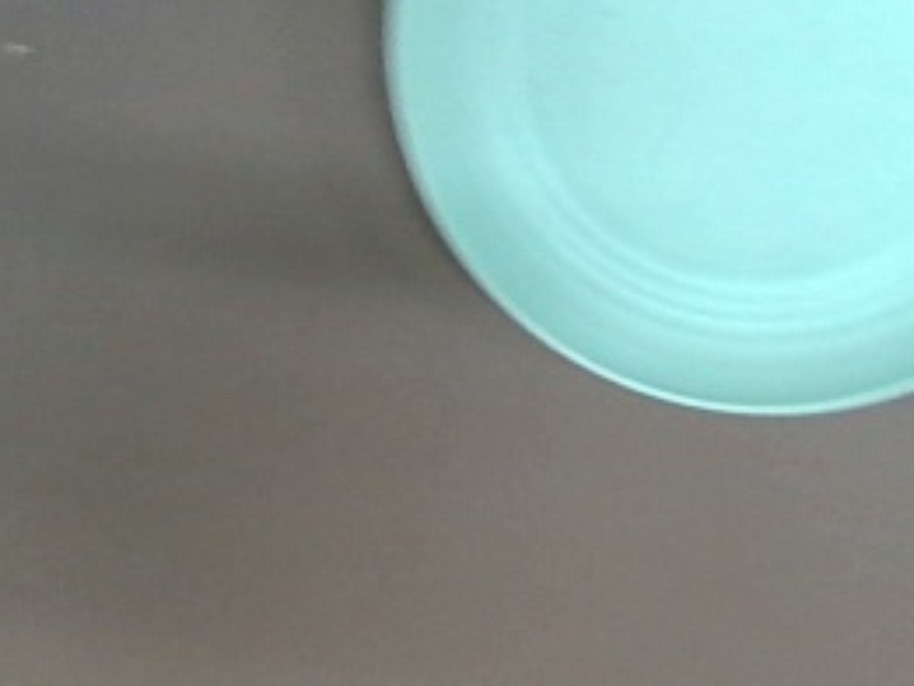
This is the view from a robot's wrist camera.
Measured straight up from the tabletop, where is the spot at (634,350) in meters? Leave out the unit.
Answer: 0.016
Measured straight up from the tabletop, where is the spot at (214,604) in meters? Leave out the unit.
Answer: 0.000
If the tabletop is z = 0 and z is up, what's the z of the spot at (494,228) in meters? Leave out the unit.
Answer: 0.016
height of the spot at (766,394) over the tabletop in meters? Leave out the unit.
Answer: 0.018
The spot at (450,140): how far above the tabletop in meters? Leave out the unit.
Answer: 0.017
